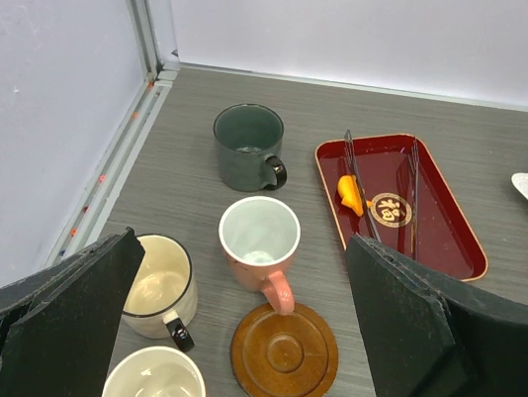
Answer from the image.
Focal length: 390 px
> If the cream mug @ (166, 290) were pushed straight toward the pink mug @ (259, 227), which way would it move from the camera's view, left or right?
right
> Which appears later when sweeping across the photo from left to right, the cream mug @ (166, 290) or the pink mug @ (259, 227)?
the pink mug
